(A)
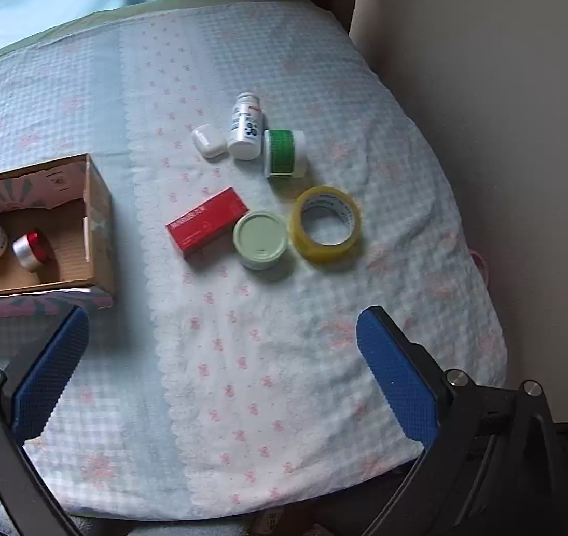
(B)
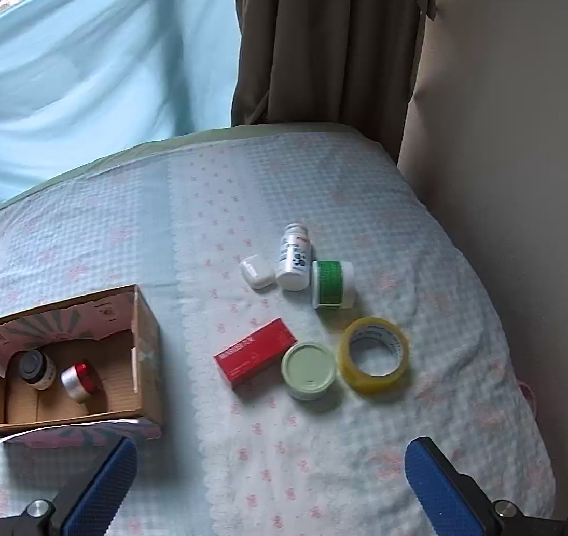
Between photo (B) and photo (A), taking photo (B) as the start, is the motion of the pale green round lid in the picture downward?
no
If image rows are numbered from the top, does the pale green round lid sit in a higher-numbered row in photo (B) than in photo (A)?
yes
